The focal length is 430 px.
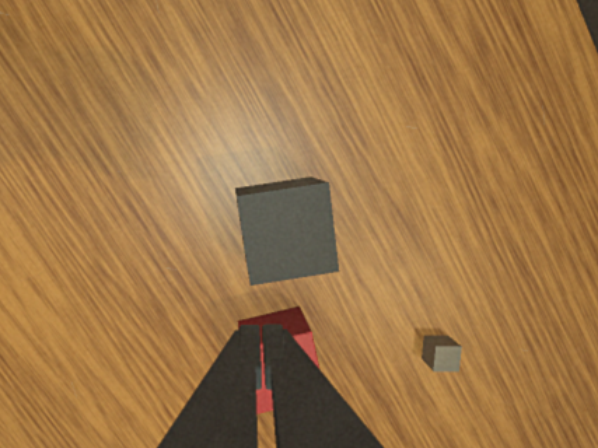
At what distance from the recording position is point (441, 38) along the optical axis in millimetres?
291

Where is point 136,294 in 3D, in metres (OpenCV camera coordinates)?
(-0.111, 0.048, 0.285)

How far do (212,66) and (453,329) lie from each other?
24.8 centimetres

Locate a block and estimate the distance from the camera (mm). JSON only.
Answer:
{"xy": [287, 230], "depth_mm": 242}

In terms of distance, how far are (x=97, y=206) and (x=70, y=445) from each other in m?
0.175

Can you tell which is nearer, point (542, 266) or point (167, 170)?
point (167, 170)

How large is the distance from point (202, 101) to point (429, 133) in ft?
0.497

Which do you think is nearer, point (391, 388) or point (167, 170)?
point (167, 170)

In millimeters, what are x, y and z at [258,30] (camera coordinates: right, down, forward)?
(-26, -122, 270)

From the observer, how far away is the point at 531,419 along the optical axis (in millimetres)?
352

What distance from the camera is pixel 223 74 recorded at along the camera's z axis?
10.67 inches

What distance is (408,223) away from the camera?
1.012ft

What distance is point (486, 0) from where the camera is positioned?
0.291m

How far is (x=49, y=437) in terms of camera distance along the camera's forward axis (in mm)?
292

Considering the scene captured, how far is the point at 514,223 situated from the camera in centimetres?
32.1

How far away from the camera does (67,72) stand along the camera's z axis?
25.5 centimetres

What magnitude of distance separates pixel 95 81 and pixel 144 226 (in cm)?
9.6
